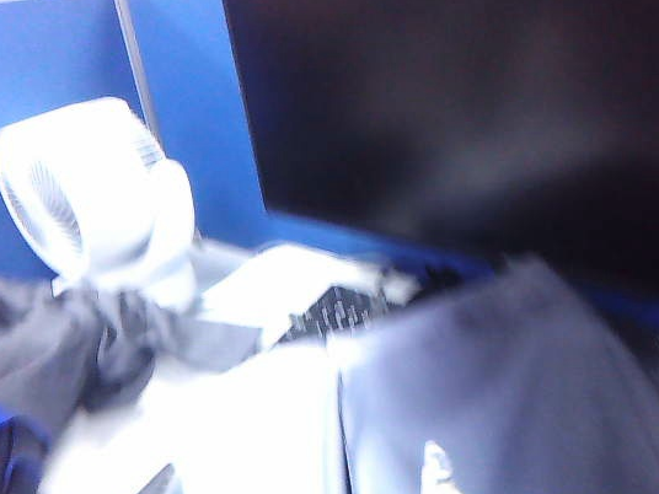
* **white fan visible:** yep
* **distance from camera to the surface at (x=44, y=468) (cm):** 54.1
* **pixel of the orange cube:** not found
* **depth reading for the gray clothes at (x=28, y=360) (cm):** 50.7
